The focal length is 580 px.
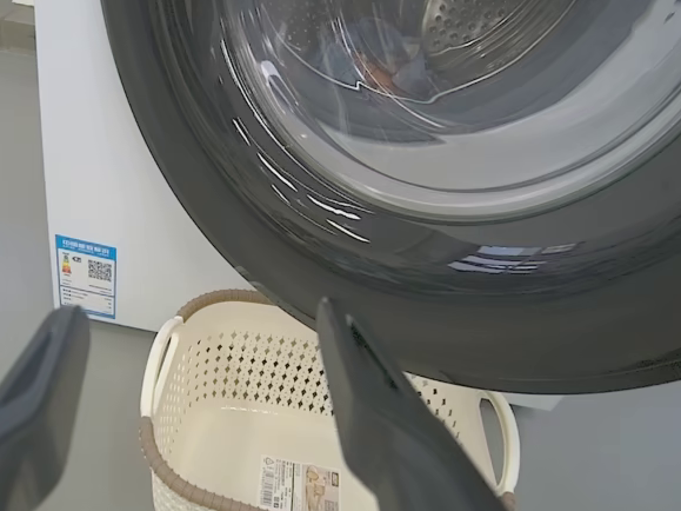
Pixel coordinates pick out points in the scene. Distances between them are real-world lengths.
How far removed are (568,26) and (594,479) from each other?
46.3 centimetres

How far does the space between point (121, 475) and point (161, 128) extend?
0.32m

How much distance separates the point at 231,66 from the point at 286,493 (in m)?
0.38

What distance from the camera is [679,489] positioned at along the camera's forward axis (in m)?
0.70

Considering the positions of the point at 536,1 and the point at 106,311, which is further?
the point at 106,311

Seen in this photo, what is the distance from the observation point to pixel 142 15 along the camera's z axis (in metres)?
0.38

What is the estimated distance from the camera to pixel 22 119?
36.08 inches

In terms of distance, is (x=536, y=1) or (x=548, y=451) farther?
(x=548, y=451)

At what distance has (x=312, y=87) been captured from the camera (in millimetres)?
471

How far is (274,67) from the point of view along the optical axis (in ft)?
1.48

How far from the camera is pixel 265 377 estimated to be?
1.967ft

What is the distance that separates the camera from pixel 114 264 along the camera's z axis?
0.56m

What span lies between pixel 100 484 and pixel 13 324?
217mm

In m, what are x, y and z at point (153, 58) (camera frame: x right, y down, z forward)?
(-0.138, -0.146, 0.402)

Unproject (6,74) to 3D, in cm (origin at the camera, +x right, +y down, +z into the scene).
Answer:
(-66.1, -35.8, 102.1)

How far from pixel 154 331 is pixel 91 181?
0.20 meters

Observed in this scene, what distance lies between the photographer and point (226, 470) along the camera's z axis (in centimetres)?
54.7

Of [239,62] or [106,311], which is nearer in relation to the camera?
[239,62]

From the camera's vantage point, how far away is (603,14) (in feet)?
1.48

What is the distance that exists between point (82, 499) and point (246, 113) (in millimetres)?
364

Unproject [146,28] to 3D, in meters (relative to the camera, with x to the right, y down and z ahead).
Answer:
(-0.139, -0.163, 0.388)
